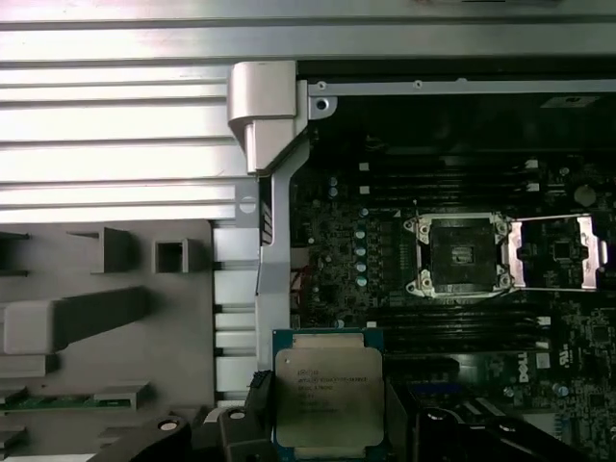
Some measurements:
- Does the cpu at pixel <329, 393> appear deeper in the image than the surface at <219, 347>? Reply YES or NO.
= NO
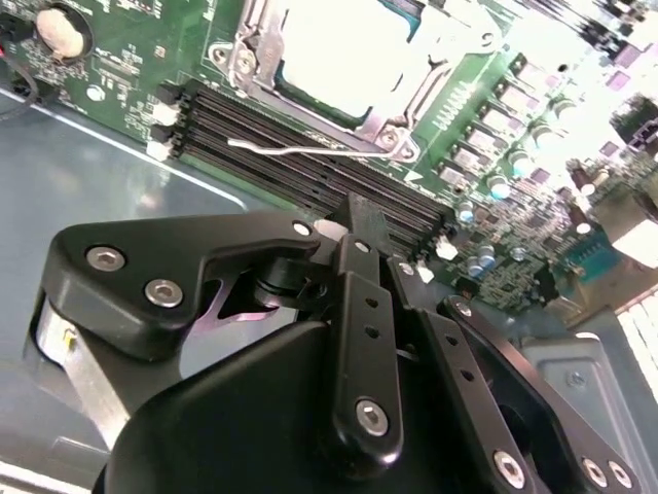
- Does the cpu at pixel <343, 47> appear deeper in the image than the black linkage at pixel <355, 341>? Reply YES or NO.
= YES
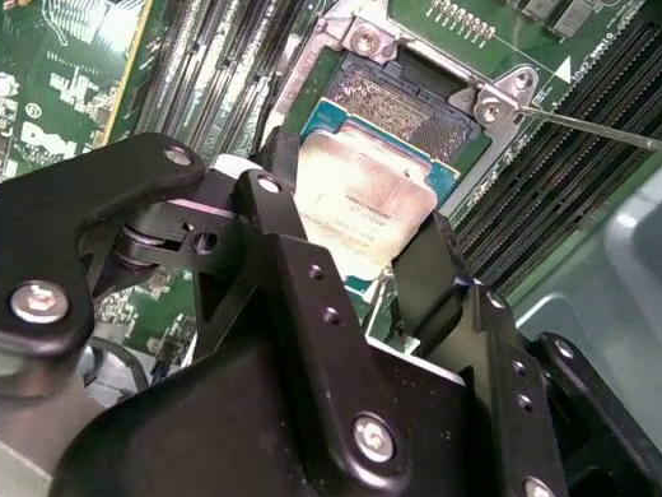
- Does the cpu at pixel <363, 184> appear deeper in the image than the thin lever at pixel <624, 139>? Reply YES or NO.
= YES
